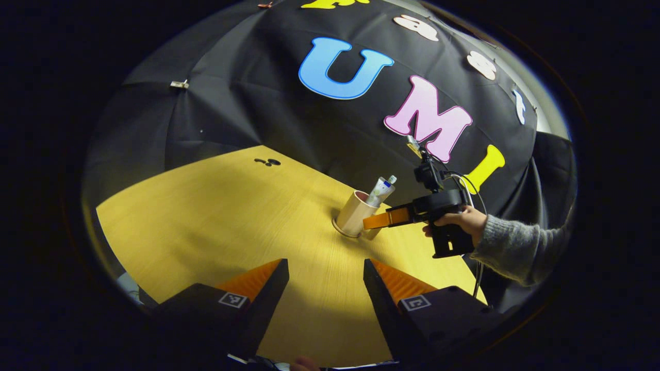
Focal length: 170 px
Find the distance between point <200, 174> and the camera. 31.8 centimeters
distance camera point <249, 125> 59.6 centimeters
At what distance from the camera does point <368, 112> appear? 53.9 centimeters
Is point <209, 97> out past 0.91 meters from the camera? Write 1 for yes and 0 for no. 0
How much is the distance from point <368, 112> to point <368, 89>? 10.6 centimeters
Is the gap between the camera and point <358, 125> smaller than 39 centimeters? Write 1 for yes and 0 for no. 0
